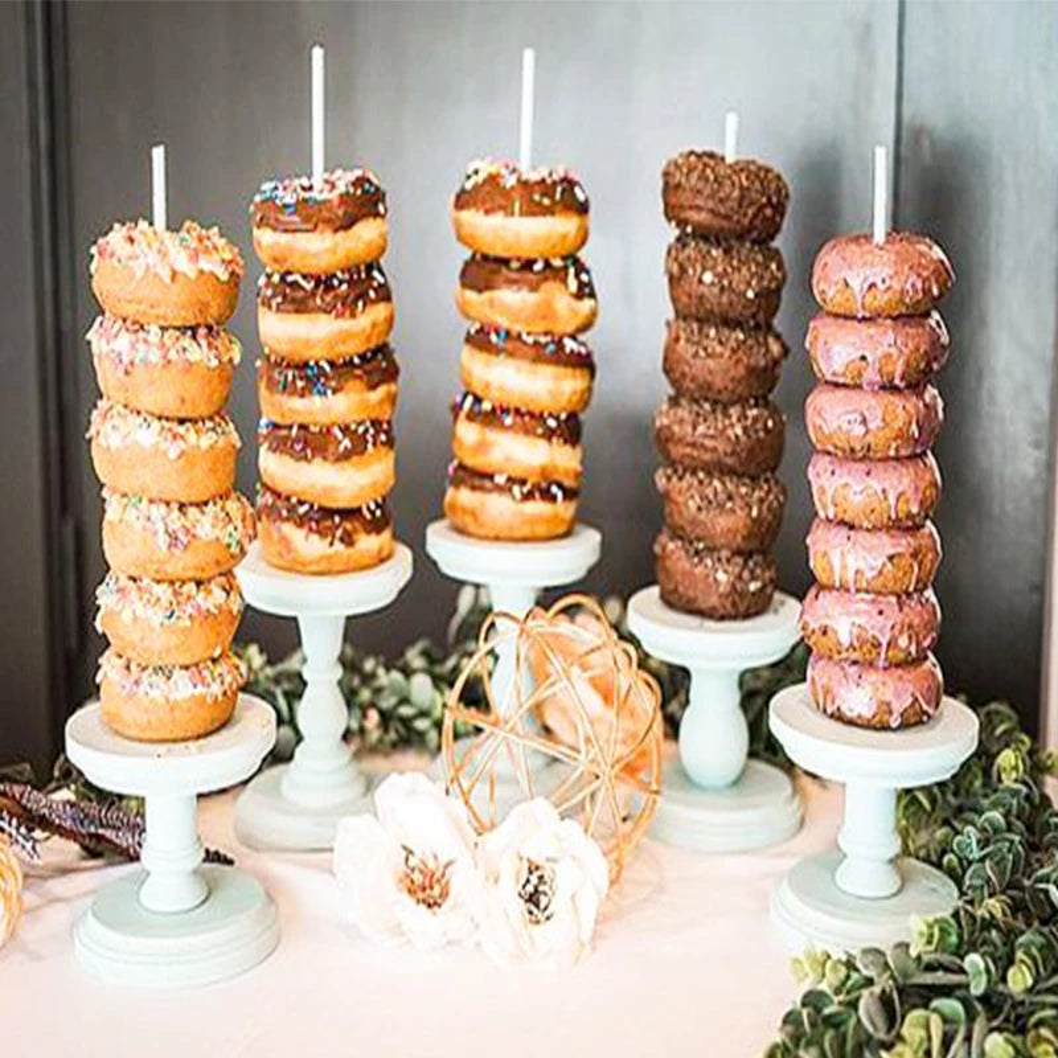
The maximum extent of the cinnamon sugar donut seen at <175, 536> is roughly 0.08 m.
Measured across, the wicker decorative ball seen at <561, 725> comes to 0.14 m.
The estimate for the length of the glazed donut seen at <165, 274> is 0.08 m.
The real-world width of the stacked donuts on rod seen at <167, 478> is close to 0.07 m.
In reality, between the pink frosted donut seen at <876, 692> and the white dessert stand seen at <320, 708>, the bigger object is the white dessert stand.
